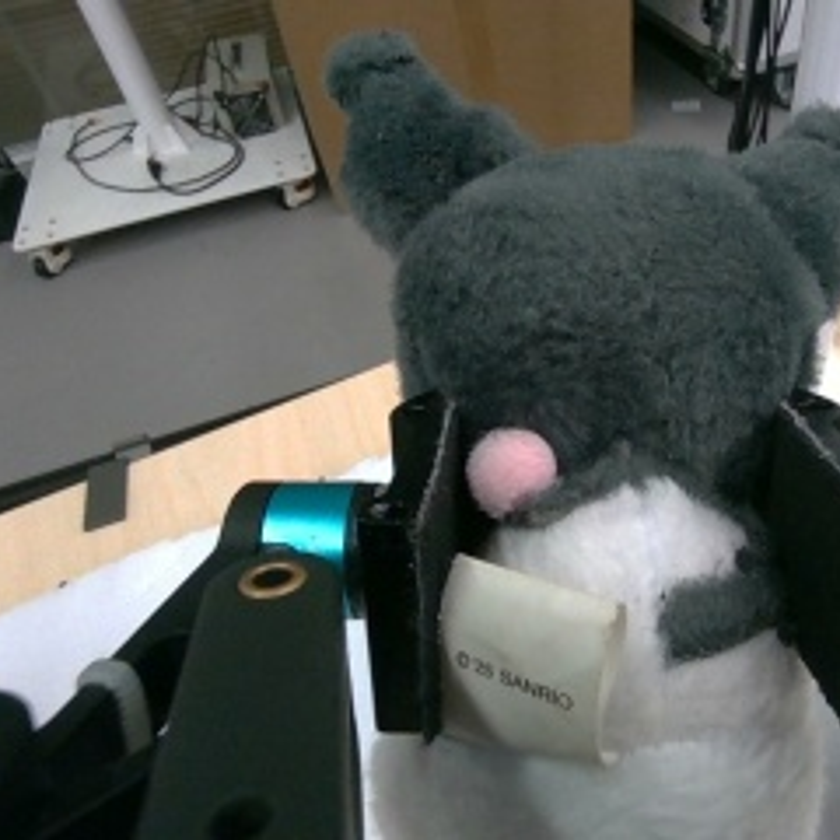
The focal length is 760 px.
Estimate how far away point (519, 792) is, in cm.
7.8
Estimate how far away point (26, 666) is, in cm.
31.7
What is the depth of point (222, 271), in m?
1.640
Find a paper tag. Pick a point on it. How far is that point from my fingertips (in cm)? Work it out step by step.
Where the fingertips would meet: at (591, 463), depth ≈ 11.2 cm
Paper tag: at (530, 631), depth ≈ 7.2 cm
Ahead = object depth - fingertip depth = 7.2 - 11.2 = -4.0 cm
Right of the fingertips ≈ -0.9 cm
Down from the fingertips ≈ 1.4 cm
Straight-line distance = √(ahead² + right² + down²) = √((-4.0)² + (-0.9)² + 1.4²) = 4.3 cm
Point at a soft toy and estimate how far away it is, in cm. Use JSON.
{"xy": [628, 271], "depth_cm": 8.0}
